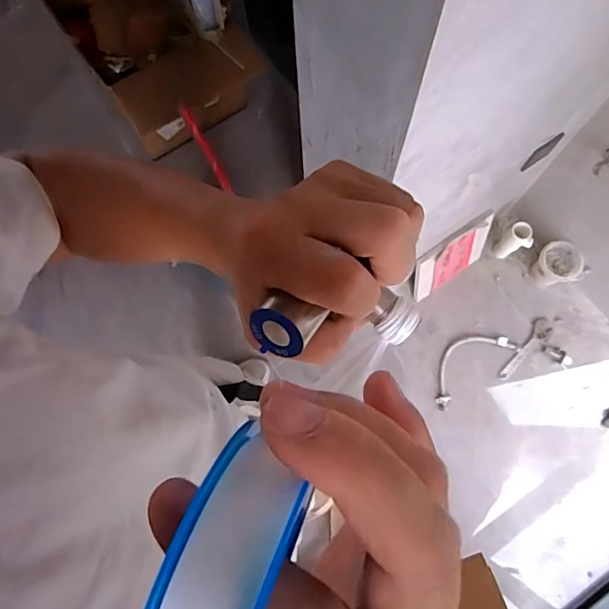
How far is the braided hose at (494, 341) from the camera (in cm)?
154.2
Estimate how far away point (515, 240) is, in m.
1.50
